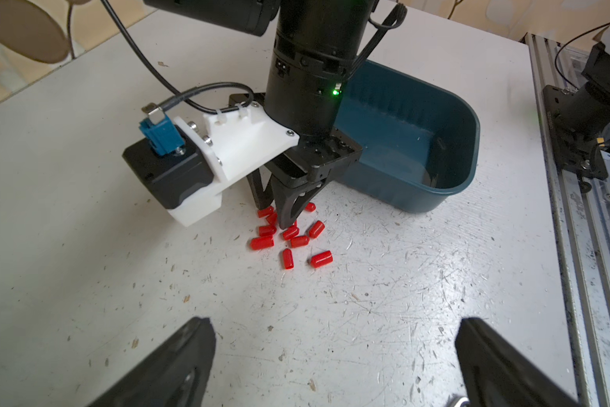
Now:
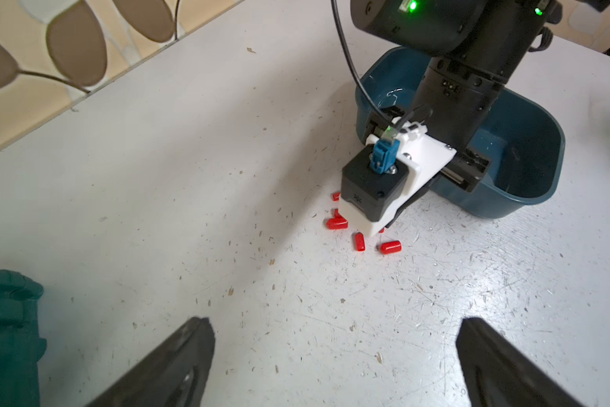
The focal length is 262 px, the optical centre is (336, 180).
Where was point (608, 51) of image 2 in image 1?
[522, 39]
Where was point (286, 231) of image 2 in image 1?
[203, 260]
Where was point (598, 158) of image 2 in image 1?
[520, 139]
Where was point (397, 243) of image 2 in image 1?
[328, 253]
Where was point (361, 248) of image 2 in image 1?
[290, 265]
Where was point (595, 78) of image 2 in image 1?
[513, 65]
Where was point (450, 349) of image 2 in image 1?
[389, 358]
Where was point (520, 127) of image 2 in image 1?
[445, 118]
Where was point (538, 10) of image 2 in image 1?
moved
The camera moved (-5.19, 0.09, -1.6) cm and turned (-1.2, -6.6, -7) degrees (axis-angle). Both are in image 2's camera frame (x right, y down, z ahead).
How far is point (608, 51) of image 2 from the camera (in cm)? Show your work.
Same point in image 1: (522, 39)
Lens distortion: small, but non-square pixels can throw off triangulation
Depth by eye ~ 59.1 cm
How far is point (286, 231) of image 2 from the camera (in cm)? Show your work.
Same point in image 1: (203, 260)
Lens distortion: small
Without the rotation = (203, 260) rotated by (1.2, 6.6, 7) degrees = (232, 236)
Parallax in x = 232 - 286 = -54 px
Pixels from centre = 232 - 336 = -104 px
Depth = (focal length * move right - pixels from centre * move ahead) / parallax = (262 * (-5.19) - (-104) * (-1.6)) / (-54) = (-1359.78 - 166.4) / (-54) = -1526.18 / (-54) = 28.3 cm
